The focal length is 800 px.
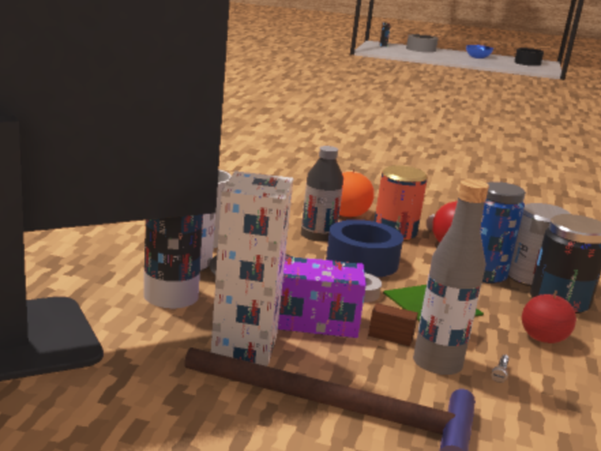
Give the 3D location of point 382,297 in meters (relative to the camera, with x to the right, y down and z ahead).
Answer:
(0.115, 0.103, 1.157)

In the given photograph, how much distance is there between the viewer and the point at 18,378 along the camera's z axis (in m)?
0.864

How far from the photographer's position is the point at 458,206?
92.8cm

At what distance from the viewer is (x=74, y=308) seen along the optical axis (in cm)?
100.8

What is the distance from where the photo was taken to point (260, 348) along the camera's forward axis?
0.943m

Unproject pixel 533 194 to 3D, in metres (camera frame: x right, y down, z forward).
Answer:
(0.459, -0.060, 1.665)

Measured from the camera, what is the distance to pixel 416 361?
0.996m

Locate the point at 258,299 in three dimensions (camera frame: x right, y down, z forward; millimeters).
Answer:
(-49, 85, 920)

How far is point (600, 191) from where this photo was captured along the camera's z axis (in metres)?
1.723

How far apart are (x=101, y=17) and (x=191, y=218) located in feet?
0.935

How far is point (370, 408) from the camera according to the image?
34.16 inches

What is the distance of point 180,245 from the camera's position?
3.370 feet

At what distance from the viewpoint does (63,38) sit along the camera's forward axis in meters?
0.834
